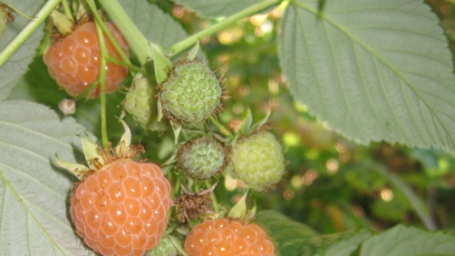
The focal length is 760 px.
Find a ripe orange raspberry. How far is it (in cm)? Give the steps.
Pixel: (121, 209)
Opposite edges: (89, 245), (159, 167)
Span in pixels = sqrt((159 - 89)**2 + (245 - 167)**2) = 105 px
Real span ~ 1.9 cm
Distance from the camera = focal length * real span / span in pixels = 760 * 1.9 / 105 = 13.8 cm
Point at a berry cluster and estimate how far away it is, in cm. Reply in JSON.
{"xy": [159, 242], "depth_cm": 14.8}
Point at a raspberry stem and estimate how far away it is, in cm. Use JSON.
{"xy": [115, 10], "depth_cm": 15.0}
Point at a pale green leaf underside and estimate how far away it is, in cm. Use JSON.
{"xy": [24, 225], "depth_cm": 14.5}
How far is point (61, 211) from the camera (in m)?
0.147
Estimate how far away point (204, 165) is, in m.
0.144
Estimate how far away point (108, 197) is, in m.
0.136
